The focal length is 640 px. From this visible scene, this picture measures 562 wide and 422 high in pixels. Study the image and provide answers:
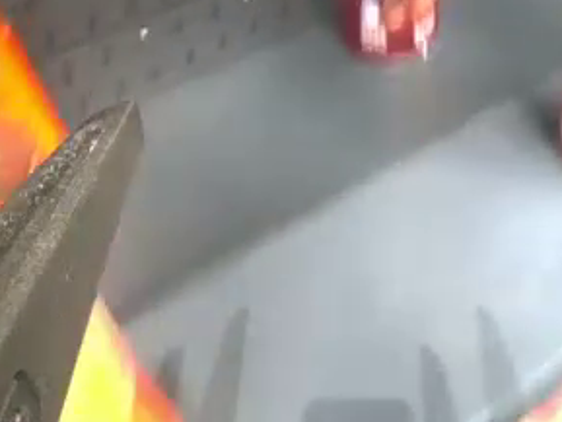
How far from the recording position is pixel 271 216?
0.333 metres

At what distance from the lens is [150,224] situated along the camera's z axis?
34.1cm

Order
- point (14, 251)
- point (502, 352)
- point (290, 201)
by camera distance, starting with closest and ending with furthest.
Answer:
point (14, 251) → point (502, 352) → point (290, 201)

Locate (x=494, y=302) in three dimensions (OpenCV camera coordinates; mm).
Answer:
(95, 40, 278)

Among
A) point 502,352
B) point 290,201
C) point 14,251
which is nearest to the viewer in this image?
point 14,251

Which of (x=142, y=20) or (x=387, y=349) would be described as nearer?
(x=387, y=349)

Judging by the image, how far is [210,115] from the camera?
396mm

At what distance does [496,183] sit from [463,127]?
47 millimetres

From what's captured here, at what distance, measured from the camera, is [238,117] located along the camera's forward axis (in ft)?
1.282

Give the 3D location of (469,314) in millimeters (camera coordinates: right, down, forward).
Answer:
(83, 45, 277)

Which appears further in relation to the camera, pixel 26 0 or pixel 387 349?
pixel 26 0

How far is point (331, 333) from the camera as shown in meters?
0.283

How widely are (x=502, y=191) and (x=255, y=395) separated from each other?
0.160 metres

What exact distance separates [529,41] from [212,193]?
0.769ft

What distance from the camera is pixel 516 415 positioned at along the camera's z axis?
247mm

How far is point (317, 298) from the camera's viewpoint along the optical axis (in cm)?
29.5

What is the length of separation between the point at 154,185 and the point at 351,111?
122mm

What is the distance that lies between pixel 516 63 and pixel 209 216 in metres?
0.218

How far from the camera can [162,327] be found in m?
0.298

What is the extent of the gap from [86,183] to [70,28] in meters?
0.298

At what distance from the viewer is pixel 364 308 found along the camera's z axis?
28.8 cm

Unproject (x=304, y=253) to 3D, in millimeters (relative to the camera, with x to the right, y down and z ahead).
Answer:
(12, 20, 313)
